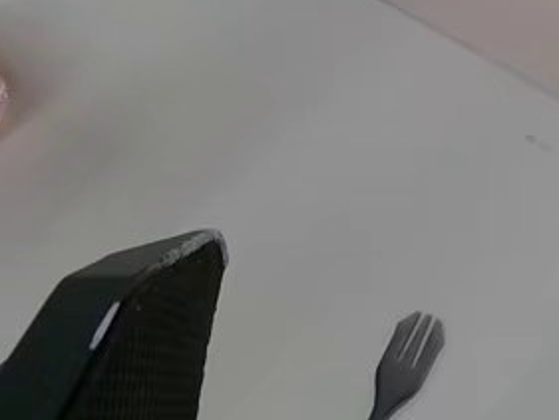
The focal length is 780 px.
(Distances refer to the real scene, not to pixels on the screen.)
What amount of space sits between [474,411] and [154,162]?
0.152 meters

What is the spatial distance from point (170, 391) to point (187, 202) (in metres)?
0.208

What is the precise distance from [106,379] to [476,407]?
7.06 inches

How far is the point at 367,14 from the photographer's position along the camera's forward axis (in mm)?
340

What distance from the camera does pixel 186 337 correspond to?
0.091 m

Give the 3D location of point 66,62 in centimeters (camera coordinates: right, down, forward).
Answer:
(-8.7, -6.2, 34.5)

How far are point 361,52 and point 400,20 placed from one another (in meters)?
0.025

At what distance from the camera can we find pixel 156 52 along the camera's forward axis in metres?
0.342

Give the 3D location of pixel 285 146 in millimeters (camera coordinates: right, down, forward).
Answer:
(3, -24, 300)

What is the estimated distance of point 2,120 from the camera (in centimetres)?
33.1

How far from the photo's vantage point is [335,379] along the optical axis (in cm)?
24.1

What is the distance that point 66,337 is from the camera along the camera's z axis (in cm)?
7.2

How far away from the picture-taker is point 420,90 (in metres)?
0.308

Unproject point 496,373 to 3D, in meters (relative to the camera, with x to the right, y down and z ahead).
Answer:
(0.066, 0.050, 0.233)

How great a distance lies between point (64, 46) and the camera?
1.153 ft

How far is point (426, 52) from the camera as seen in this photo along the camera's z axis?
1.054 feet
